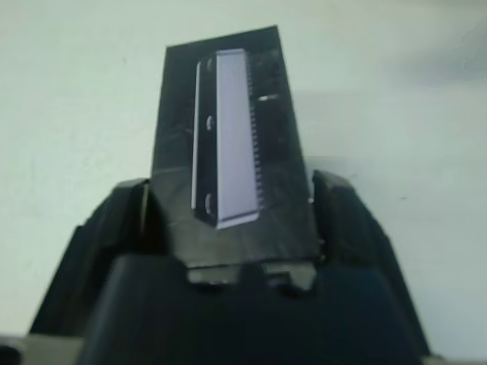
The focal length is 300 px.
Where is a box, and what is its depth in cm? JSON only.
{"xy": [230, 190], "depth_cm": 10.4}
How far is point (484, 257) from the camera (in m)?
0.131
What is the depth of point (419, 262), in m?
0.134
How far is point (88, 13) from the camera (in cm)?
25.2
